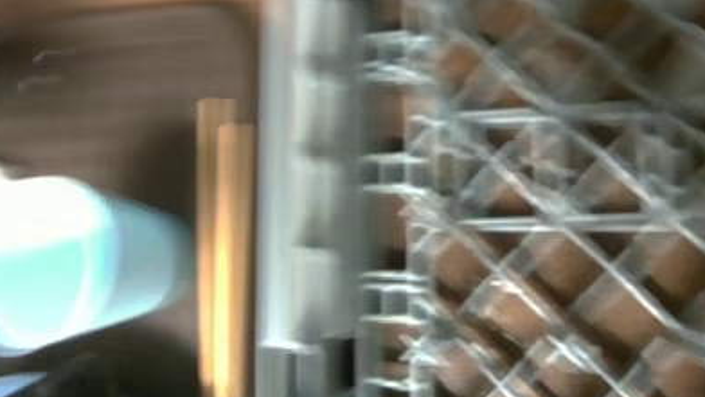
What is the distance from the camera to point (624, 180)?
270 millimetres

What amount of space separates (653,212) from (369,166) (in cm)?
14.4

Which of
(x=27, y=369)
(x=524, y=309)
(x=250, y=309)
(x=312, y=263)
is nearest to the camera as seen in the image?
(x=312, y=263)

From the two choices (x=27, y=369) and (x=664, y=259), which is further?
(x=27, y=369)

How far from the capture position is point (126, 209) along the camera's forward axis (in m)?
0.328

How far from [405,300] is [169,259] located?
0.138m

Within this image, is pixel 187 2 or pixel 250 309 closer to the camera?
pixel 250 309

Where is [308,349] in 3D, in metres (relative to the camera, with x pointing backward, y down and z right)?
(-0.248, 0.063, -0.018)

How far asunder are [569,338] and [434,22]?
17.9 centimetres

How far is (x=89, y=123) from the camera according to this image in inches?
15.01

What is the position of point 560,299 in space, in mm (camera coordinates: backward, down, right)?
(-280, 50, 103)

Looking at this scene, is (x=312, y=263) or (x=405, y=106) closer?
(x=312, y=263)

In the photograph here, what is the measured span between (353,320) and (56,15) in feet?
0.949

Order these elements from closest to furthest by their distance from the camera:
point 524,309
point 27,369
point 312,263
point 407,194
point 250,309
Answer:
1. point 312,263
2. point 524,309
3. point 407,194
4. point 250,309
5. point 27,369

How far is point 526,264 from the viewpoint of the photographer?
0.285m

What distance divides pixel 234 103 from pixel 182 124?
36 mm

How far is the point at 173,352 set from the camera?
0.343m

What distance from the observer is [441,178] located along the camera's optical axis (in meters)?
0.299

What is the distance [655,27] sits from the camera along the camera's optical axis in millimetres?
275

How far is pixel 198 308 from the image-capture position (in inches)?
13.43

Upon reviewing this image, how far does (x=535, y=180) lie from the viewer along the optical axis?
0.284 metres

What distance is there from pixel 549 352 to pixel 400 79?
16.1cm

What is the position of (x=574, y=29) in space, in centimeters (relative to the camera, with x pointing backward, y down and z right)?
(-28.9, -8.7, 11.5)
